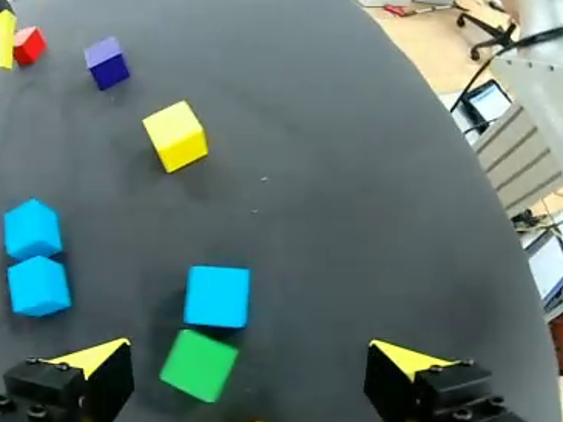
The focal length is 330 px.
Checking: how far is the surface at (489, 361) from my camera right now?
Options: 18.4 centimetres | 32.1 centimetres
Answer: 18.4 centimetres
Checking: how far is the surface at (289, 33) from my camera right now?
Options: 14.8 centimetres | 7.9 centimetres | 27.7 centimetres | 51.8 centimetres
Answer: 27.7 centimetres
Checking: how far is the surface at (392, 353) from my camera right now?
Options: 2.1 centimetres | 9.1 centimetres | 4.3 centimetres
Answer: 9.1 centimetres
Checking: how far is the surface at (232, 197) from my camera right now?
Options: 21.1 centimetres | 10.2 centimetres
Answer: 21.1 centimetres
